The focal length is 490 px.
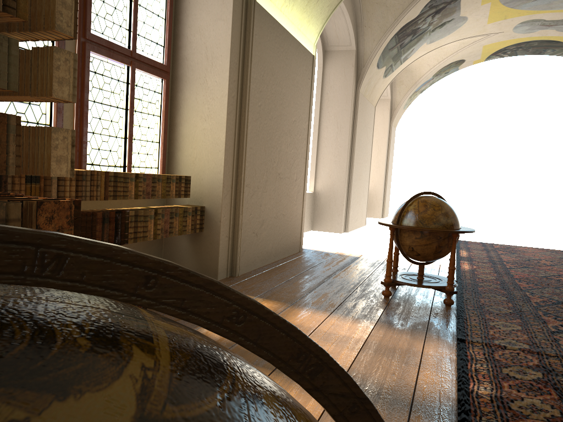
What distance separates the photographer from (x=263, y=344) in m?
0.44

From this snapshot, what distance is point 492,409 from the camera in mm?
3298

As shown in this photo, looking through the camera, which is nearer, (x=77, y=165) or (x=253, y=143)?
(x=77, y=165)

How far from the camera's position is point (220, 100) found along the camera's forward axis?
21.8ft

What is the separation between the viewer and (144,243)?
6.65 metres

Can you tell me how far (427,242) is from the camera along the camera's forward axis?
20.5 feet

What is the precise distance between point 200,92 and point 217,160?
983 mm

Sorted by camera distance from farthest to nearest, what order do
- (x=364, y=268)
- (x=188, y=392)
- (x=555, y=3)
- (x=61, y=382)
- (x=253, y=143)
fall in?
(x=555, y=3) > (x=364, y=268) > (x=253, y=143) > (x=188, y=392) > (x=61, y=382)

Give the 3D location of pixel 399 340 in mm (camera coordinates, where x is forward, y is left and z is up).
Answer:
(4723, -1143, -1160)

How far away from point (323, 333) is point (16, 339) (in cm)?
464

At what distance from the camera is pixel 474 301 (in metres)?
6.50

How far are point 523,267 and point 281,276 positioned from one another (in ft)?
17.7

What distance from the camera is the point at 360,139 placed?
15135 mm

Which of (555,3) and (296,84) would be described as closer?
(296,84)

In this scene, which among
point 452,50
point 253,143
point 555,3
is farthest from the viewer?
point 452,50

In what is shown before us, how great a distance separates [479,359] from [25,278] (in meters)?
4.51

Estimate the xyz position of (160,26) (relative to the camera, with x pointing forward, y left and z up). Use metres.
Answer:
(6.52, 1.61, 2.60)

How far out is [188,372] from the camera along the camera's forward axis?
342mm

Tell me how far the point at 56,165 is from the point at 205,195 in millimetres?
4175

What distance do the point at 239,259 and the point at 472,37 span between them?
1474cm

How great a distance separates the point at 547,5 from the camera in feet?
50.5

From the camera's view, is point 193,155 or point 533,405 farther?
point 193,155

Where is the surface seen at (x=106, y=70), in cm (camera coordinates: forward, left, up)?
(562, 201, 173)
